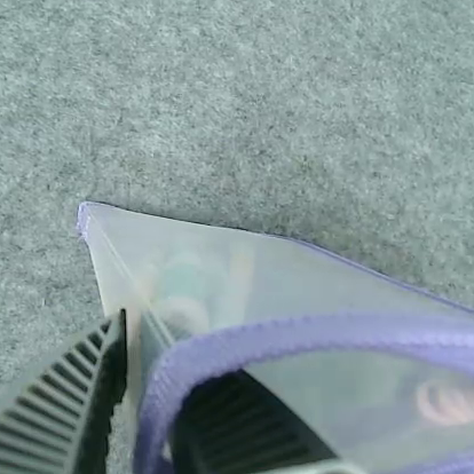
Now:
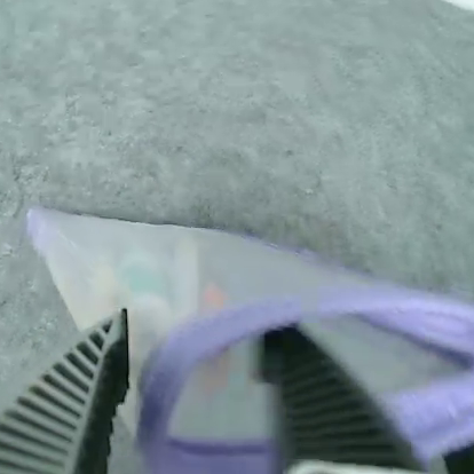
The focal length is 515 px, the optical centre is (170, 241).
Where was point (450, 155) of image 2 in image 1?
out of view
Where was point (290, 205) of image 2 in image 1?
[367, 224]
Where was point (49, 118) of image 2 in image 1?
[133, 101]
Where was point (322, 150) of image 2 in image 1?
[408, 171]
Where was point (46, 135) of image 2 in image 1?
[128, 119]
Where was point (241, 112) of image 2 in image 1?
[329, 120]
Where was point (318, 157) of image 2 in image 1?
[404, 177]
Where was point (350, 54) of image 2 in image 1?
[451, 73]
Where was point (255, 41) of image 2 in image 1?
[354, 47]
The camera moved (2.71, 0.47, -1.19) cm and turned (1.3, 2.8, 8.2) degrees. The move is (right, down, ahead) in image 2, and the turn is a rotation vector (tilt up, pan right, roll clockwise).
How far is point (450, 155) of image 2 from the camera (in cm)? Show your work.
Same point in image 1: out of view, so can't triangulate
Estimated depth ~ 40.1 cm
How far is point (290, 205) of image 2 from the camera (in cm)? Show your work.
Same point in image 1: (367, 224)
Lens distortion: small
Corrected for the turn = (367, 224) rotated by (-1.3, -2.8, -8.2) degrees = (335, 210)
Shift in x = 335 - 290 = 45 px
Pixels from centre = 335 - 170 = 165 px
Depth = (focal length * move right - pixels from centre * move ahead) / shift = (515 * 2.71 - 165 * (-1.19)) / 45 = (1395.65 - (-196.35)) / 45 = 1592 / 45 = 35.4 cm
